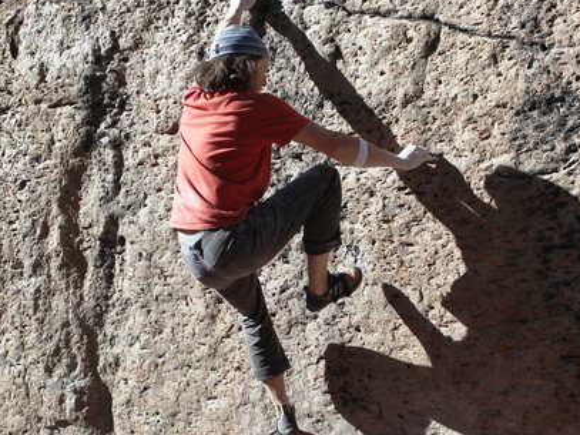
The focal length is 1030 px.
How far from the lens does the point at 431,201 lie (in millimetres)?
2966

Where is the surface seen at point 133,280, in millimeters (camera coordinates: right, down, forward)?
(-527, 211, 3431)

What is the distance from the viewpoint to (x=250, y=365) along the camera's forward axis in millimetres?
3230

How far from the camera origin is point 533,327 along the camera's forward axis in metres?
2.89

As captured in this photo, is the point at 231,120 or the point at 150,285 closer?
the point at 231,120

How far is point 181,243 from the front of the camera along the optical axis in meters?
2.93

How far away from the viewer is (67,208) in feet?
11.6

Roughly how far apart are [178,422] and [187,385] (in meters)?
0.13

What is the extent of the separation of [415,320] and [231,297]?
542mm

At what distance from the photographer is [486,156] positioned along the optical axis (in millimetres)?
2904

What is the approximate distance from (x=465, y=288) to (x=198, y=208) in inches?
31.2

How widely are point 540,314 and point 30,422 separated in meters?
1.88

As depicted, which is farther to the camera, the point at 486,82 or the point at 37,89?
the point at 37,89

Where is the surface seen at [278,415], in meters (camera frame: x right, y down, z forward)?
(-0.04, 0.62, 3.19)

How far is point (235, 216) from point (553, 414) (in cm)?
104

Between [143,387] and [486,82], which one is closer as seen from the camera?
[486,82]

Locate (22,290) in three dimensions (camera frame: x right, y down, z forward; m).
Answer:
(-0.96, 0.26, 3.64)

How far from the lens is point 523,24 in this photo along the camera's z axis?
9.46 feet

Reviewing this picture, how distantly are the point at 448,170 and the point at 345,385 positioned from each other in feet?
2.40

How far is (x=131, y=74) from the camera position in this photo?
11.2ft

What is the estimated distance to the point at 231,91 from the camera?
2.81m
